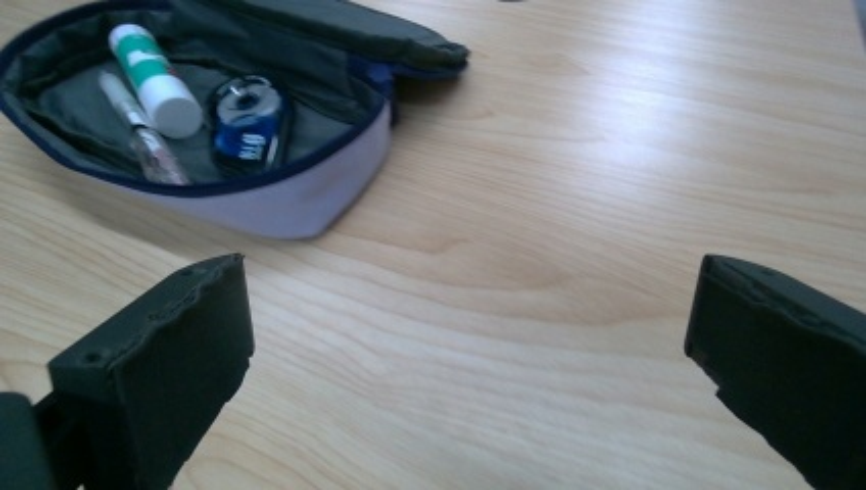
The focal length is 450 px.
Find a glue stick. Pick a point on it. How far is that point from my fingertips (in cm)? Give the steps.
Where the fingertips would meet: pixel (466, 270), depth ≈ 11.2 cm
Glue stick: pixel (170, 105), depth ≈ 23.5 cm
Ahead = object depth - fingertip depth = 23.5 - 11.2 = 12.3 cm
Right of the fingertips ≈ -14.8 cm
Down from the fingertips ≈ -8.1 cm
Straight-line distance = sqrt(ahead^2 + right^2 + down^2) = sqrt(12.3^2 + (-14.8)^2 + (-8.1)^2) = 20.9 cm
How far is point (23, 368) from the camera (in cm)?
18.1
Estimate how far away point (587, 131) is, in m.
0.256
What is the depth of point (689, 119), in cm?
26.1
